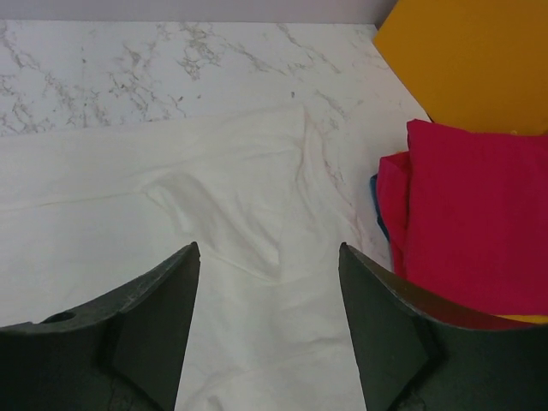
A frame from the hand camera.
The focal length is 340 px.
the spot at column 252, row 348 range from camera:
33.4 centimeters
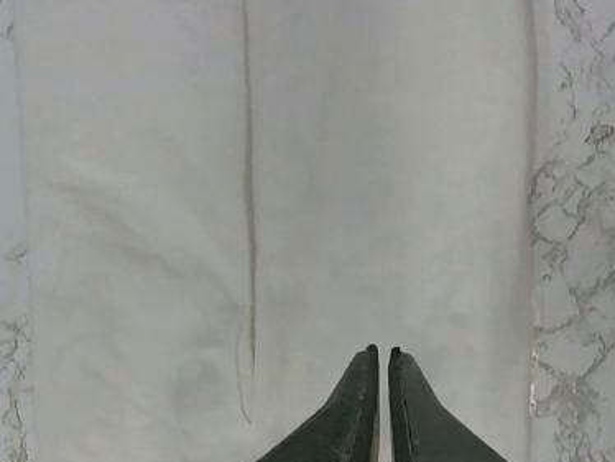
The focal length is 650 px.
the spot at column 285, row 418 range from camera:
28.1 centimeters
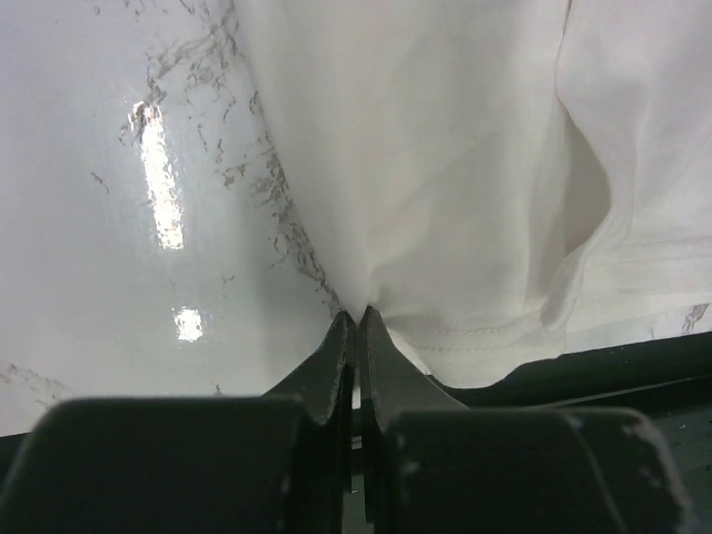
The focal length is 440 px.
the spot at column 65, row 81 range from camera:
11.4 centimeters
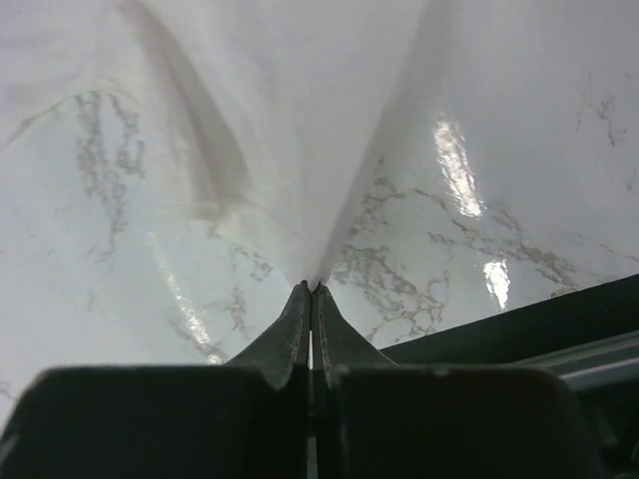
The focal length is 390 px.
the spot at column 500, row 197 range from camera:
16.8 centimeters
